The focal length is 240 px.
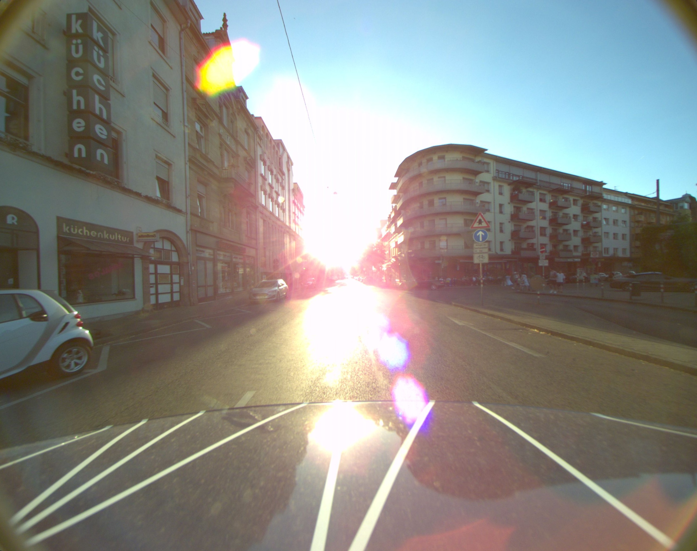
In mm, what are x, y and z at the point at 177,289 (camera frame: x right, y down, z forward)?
(-9383, 607, 13311)

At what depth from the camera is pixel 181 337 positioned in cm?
748

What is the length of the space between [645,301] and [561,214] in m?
38.4

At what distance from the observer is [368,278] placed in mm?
54761

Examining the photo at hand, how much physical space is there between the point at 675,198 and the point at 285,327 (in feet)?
356

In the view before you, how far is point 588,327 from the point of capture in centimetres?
699

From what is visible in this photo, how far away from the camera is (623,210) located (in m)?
52.4

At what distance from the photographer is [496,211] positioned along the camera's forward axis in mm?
35446

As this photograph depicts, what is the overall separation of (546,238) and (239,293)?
155ft

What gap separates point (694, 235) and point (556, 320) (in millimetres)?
21221

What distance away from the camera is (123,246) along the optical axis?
993 centimetres

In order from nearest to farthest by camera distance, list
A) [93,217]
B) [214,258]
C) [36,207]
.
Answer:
[36,207] < [93,217] < [214,258]

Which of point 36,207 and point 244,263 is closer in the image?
point 36,207

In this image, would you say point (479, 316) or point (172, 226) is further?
point (172, 226)

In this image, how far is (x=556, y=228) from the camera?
42534 mm

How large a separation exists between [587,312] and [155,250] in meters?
19.3

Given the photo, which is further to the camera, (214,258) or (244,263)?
(244,263)

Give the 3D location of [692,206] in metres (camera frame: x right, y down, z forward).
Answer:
(95.96, -20.14, 68.55)

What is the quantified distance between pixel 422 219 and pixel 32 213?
33810 millimetres

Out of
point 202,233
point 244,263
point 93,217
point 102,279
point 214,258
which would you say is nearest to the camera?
point 93,217

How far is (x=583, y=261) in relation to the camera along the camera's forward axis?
46.1 meters

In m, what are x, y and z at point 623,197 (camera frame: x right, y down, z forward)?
(59.92, -17.73, 53.63)

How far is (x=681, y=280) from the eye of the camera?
1631 cm
